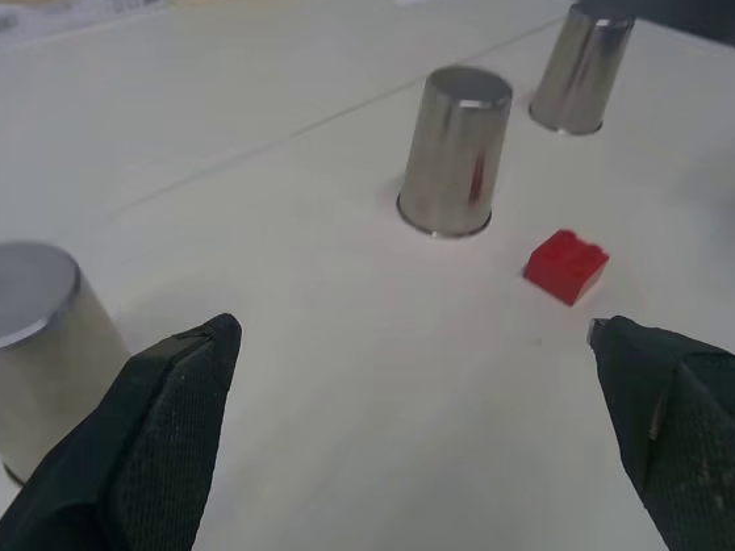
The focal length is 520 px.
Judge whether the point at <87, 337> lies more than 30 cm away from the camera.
No
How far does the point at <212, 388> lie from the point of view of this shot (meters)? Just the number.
0.087
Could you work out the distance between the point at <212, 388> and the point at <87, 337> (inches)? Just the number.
3.8
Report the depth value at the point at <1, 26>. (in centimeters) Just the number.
43.8
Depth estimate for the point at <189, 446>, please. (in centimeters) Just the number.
7.5
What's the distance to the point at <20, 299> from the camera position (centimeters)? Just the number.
15.2
